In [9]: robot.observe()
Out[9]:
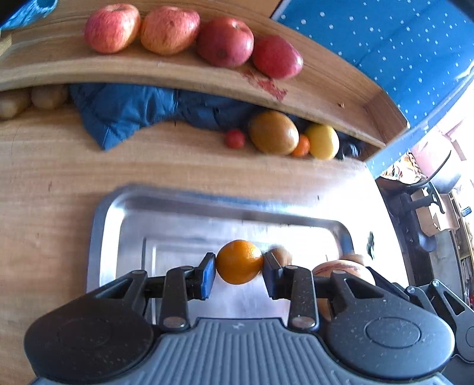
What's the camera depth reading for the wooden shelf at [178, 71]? 19.4 cm
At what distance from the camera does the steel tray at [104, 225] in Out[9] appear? 15.3 cm
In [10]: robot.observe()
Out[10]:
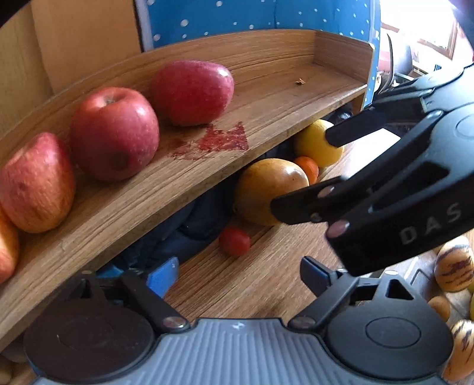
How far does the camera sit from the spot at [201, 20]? 16.4 cm
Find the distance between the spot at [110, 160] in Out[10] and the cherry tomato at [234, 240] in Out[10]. 10.8 cm
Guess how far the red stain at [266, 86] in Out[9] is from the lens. 24.9 cm
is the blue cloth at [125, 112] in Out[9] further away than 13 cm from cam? yes
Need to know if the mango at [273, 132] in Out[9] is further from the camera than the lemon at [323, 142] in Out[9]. no
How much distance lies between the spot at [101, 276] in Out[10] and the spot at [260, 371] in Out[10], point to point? 12.2 cm
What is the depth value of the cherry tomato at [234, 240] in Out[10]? 17.0 cm
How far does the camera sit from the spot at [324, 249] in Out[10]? 17.8 cm
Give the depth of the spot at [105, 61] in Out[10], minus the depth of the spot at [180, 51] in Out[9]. -7.2 cm
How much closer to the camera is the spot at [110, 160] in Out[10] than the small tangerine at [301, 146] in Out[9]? 17.5 cm
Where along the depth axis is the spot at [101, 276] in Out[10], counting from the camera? 11.7 cm
